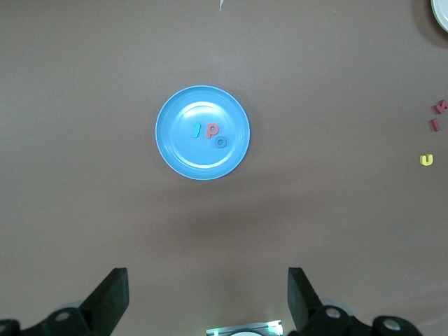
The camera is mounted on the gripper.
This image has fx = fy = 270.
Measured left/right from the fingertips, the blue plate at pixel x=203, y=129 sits 4.0 centimetres left.
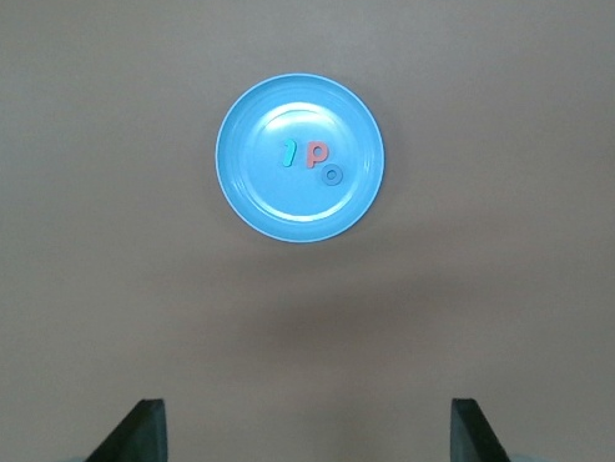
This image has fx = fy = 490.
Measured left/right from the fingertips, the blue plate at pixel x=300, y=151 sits 3.9 centimetres left.
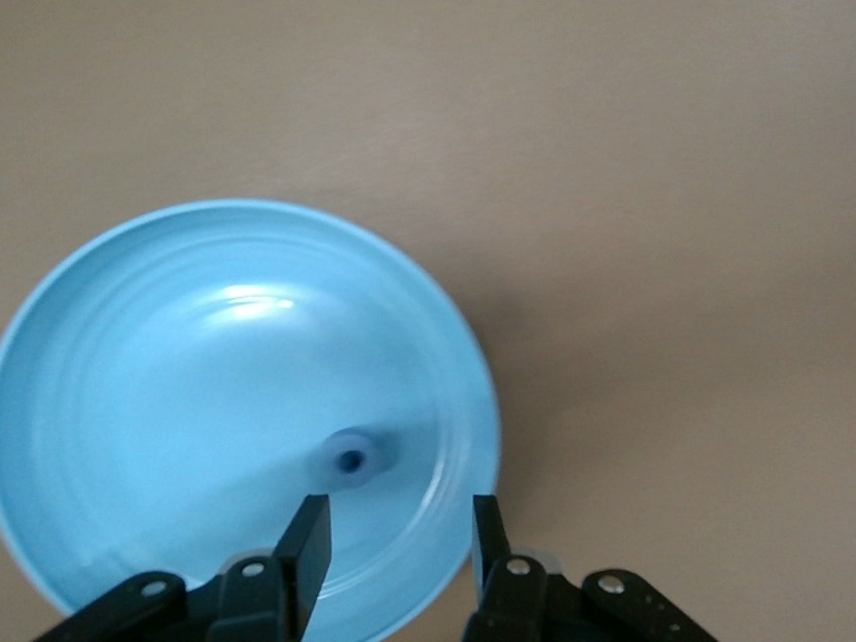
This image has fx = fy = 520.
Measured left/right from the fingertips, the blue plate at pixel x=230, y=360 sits 7.4 centimetres left.
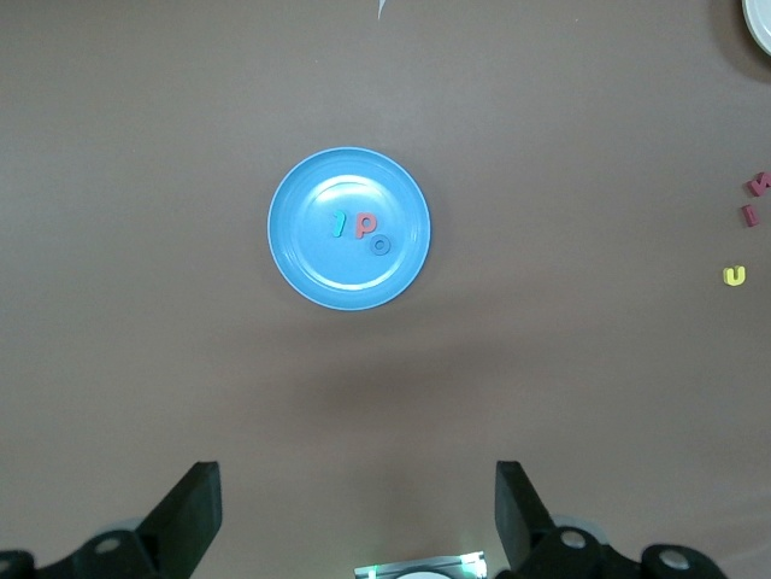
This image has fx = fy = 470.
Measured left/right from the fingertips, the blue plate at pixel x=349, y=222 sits 3.9 centimetres left.
